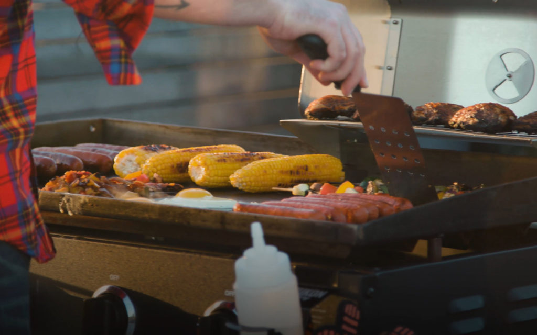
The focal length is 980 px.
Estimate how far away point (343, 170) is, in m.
1.804
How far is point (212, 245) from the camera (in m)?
1.377
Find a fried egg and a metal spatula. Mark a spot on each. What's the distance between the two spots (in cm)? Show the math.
Fried egg: at (199, 200), depth ~ 156.2 cm
Metal spatula: at (385, 135), depth ~ 144.5 cm
Offset in the image plane ~ 29.9 cm
Depth offset = 156.2 - 144.5 = 11.7 cm
Total distance = sqrt(offset in the image plane**2 + depth offset**2) = sqrt(29.9**2 + 11.7**2) = 32.1 cm
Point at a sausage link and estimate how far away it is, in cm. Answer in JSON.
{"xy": [279, 210], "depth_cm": 131.5}
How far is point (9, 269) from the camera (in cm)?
116.9
